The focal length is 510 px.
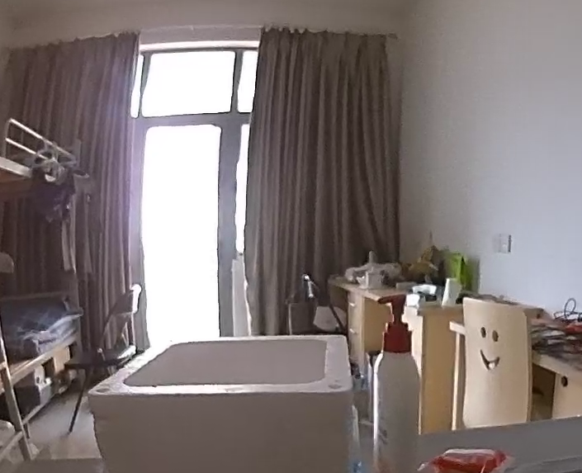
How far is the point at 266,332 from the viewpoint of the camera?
378.3 cm

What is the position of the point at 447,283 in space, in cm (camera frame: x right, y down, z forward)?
(64.8, 18.8, 203.5)

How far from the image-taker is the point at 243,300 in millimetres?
3972

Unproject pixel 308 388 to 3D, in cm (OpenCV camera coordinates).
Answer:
(0.9, 8.8, 28.8)

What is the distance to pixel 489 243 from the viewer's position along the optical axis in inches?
97.65

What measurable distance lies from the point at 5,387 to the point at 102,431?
1.962m

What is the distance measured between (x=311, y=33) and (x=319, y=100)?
1.964 ft

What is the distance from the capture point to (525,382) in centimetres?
108.9

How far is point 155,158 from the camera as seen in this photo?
12.978 ft

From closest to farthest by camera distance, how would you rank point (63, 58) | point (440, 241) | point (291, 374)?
point (291, 374) → point (440, 241) → point (63, 58)

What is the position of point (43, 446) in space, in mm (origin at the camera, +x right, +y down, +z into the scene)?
(-1408, 991, 2367)

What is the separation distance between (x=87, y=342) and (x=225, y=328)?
111.0 centimetres

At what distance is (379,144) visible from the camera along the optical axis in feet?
13.087

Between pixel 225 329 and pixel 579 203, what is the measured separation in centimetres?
288.2

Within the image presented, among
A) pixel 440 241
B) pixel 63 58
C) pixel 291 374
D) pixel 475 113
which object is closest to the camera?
pixel 291 374

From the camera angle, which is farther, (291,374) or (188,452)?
(291,374)

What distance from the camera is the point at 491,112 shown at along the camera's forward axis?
2.496m

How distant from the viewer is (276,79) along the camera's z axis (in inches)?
154.33

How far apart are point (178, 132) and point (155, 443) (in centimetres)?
391.9

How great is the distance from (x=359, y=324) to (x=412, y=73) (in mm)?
2052

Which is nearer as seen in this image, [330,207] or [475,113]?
[475,113]

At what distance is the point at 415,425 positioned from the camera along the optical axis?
427mm
